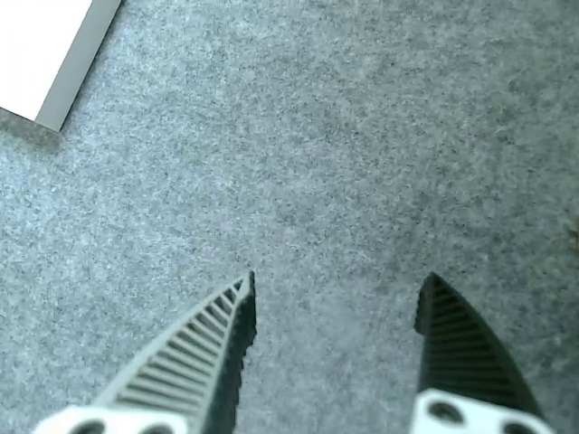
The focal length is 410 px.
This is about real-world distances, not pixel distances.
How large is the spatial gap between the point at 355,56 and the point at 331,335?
159mm

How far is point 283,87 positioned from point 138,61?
3.81 inches

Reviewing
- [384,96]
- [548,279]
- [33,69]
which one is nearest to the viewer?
[548,279]

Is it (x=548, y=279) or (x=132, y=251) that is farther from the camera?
(x=132, y=251)

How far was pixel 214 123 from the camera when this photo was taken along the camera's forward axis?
0.812ft

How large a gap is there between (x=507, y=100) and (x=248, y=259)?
165 millimetres

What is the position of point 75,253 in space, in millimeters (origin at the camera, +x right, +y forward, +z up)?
(-130, 251, -22)

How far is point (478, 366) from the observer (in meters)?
0.088

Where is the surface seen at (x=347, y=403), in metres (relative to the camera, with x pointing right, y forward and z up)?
(0.031, 0.214, -0.097)

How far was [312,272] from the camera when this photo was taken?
0.741ft

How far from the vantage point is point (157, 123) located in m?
0.254

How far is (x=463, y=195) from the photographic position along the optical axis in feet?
0.714

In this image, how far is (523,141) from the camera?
216 mm

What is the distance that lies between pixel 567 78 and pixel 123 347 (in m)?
0.287

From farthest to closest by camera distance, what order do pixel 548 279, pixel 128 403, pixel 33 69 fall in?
pixel 33 69
pixel 548 279
pixel 128 403

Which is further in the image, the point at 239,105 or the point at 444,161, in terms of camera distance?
the point at 239,105

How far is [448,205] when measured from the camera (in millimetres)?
218

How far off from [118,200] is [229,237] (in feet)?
0.244

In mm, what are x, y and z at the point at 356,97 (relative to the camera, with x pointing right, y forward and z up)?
(40, 234, 69)

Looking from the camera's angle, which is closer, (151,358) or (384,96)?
(151,358)

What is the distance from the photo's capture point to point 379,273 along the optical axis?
0.220 meters

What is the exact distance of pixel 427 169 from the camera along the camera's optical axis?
22.2cm

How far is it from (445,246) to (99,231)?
20.2 centimetres
